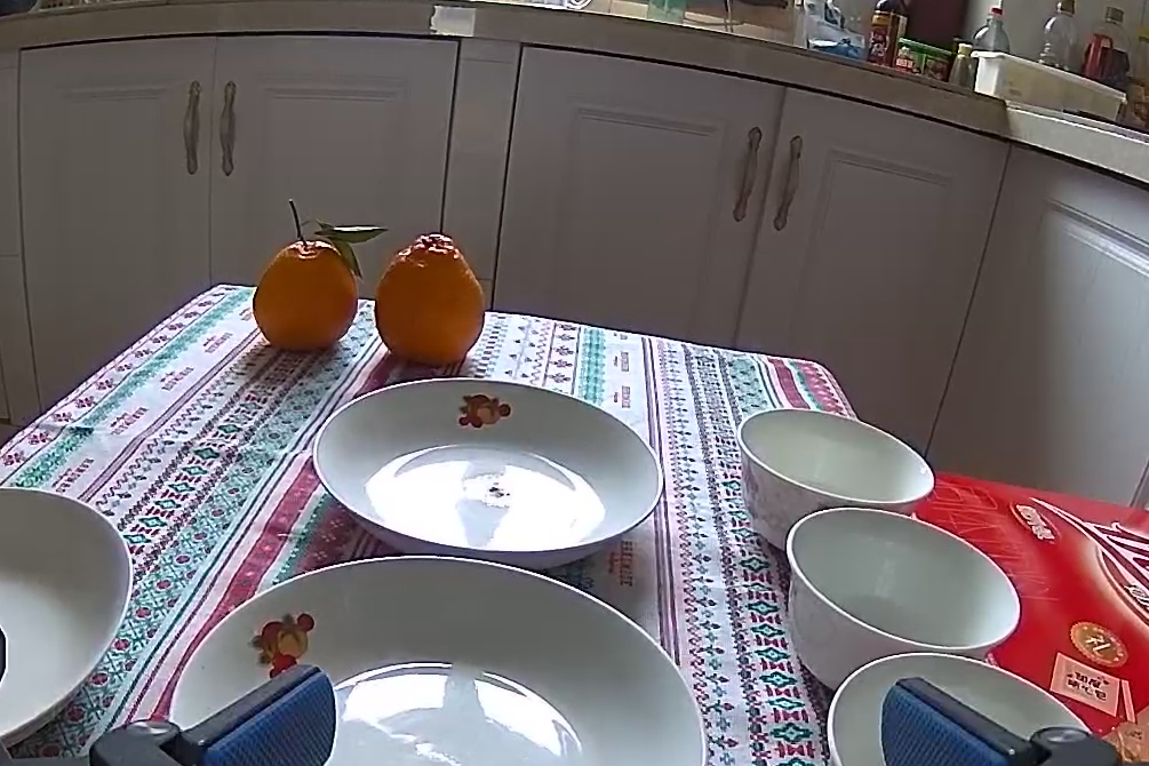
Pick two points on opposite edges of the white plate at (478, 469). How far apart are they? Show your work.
Real span ≈ 18.1 cm
Opposite edges: (314, 447), (660, 494)
Span in pixels = sqrt((660 - 314)^2 + (494 - 447)^2) = 349 px
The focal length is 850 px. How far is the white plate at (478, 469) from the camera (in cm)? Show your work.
Distance from the camera = focal length * real span / span in pixels = 850 * 18.1 / 349 = 44.1 cm
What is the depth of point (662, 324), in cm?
129.3
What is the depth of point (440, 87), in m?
1.101
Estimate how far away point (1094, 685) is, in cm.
40.4
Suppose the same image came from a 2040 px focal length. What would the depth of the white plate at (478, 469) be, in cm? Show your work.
Distance from the camera = focal length * real span / span in pixels = 2040 * 18.1 / 349 = 105.8 cm
